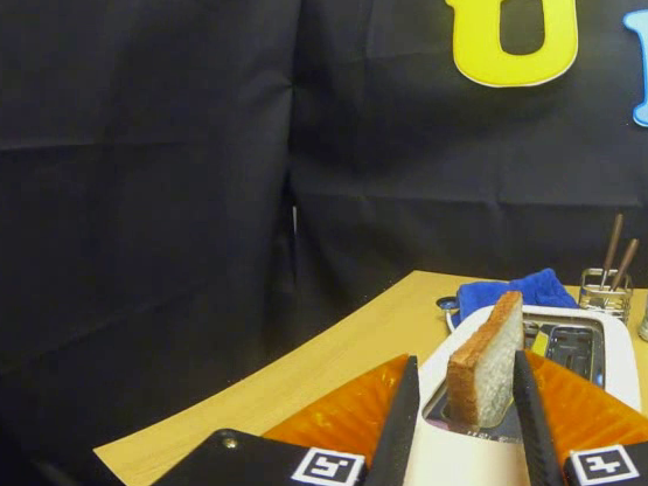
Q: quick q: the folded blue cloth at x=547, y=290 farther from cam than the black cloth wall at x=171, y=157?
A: Nope
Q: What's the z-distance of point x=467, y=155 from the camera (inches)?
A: 29 inches.
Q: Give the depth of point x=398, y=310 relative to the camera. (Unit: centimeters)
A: 66 centimeters from the camera.
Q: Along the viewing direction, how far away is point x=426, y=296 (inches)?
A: Close to 28 inches.
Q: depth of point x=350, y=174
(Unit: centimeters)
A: Point x=350, y=174 sits about 92 centimeters away.
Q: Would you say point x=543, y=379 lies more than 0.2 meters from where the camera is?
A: Nope
